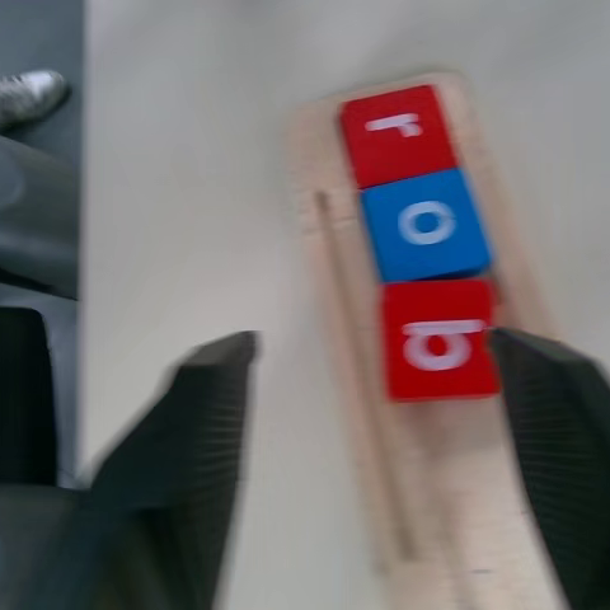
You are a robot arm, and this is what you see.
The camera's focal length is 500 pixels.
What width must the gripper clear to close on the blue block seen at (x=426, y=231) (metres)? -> The blue block seen at (x=426, y=231) is roughly 0.031 m across.
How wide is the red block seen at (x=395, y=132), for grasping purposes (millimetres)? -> A grasp on the red block seen at (x=395, y=132) requires a jaw opening of about 33 mm.
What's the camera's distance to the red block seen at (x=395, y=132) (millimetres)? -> The z-distance from the camera to the red block seen at (x=395, y=132) is 161 mm.
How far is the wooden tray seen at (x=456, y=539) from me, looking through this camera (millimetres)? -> The depth of the wooden tray seen at (x=456, y=539) is 128 mm.
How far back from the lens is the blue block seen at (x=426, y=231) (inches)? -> Relative to the camera, the blue block seen at (x=426, y=231) sits at a depth of 5.8 in.
